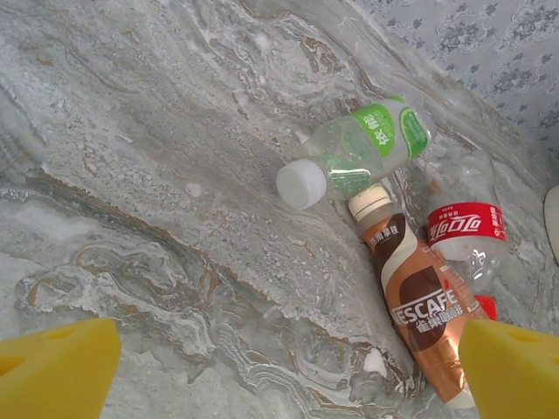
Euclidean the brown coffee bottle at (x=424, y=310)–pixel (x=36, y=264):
23.2 cm.
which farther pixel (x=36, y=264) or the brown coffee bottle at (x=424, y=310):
The brown coffee bottle at (x=424, y=310).
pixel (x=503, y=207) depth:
42.1 cm.
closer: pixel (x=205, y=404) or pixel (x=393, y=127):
Pixel (x=205, y=404).
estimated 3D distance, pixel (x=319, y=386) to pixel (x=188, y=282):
10.8 cm.
